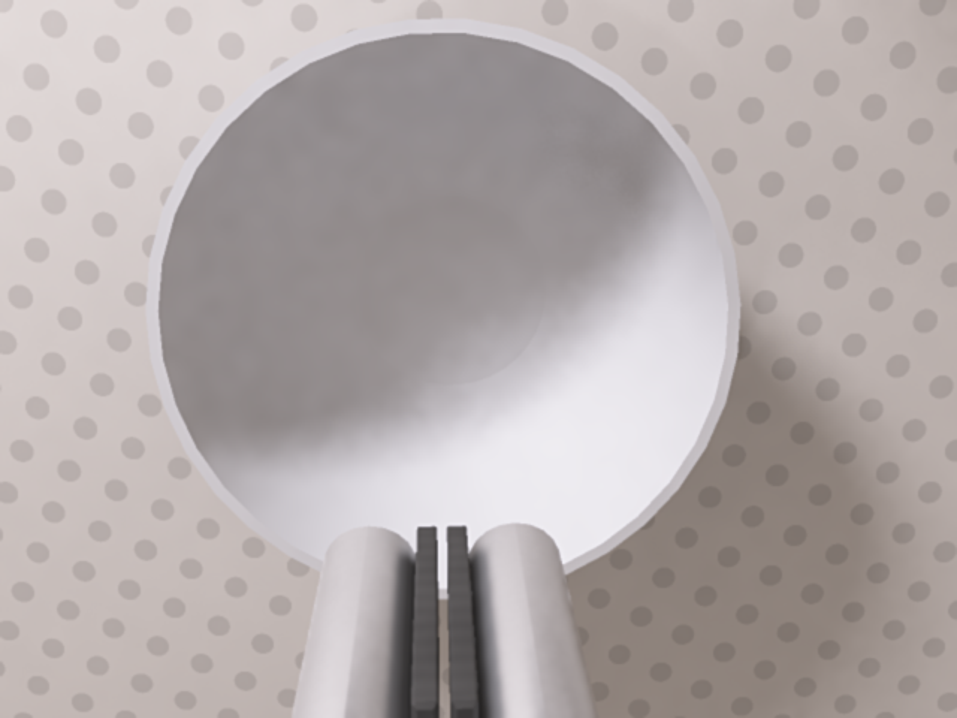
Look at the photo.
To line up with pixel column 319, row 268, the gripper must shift left.
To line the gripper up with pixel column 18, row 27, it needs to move 11.6 cm left.
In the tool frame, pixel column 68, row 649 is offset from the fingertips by 12.5 cm left, 13.6 cm down and 16.7 cm forward.
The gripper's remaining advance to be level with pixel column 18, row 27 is 18.4 cm.
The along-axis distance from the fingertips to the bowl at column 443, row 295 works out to 16.8 cm.
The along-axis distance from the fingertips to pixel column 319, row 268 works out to 16.8 cm.
